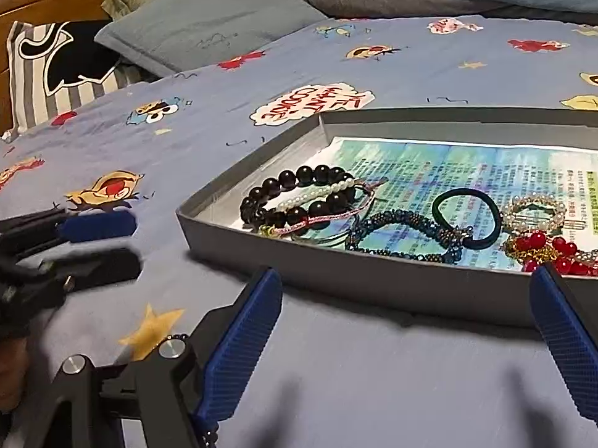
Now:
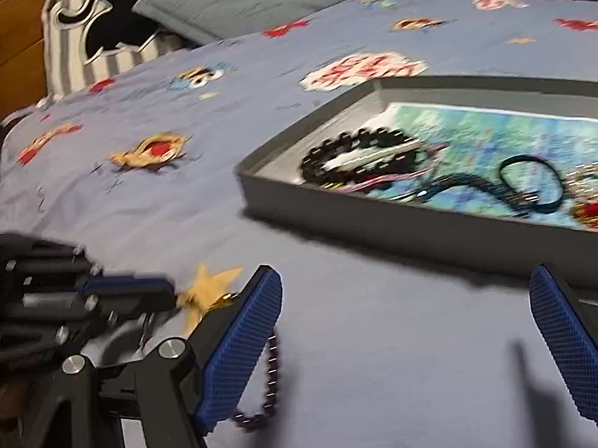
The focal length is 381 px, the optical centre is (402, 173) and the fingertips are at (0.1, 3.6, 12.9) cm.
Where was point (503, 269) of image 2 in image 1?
[432, 310]
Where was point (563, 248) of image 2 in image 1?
[491, 288]
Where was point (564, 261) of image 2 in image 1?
[494, 300]
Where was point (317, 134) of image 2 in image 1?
[260, 172]
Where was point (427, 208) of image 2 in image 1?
[354, 253]
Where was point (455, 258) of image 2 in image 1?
[384, 299]
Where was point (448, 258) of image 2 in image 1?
[377, 300]
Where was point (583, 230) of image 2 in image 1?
[510, 270]
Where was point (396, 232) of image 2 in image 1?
[326, 275]
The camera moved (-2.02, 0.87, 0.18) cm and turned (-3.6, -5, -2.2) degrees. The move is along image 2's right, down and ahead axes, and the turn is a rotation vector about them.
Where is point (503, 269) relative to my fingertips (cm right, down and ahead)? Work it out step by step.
In image 1: (432, 310)
Lens distortion: too large to triangulate
Depth by eye ≈ 16.1 cm
Right of the camera ≈ 4.5 cm
Down from the camera ≈ 4.3 cm
Offset = (right, down, depth) - fingertips = (4.5, 4.3, 16.1) - (0.1, 3.6, 12.9) = (4.4, 0.7, 3.2) cm
Is that point where the fingertips would close? no
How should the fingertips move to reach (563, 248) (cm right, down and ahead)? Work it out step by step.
In image 1: (491, 288)
Lens distortion: too large to triangulate
Depth by eye ≈ 14.0 cm
Right of the camera ≈ 6.4 cm
Down from the camera ≈ 3.0 cm
Offset = (right, down, depth) - fingertips = (6.4, 3.0, 14.0) - (0.1, 3.6, 12.9) = (6.3, -0.6, 1.1) cm
Is that point where the fingertips would close? no
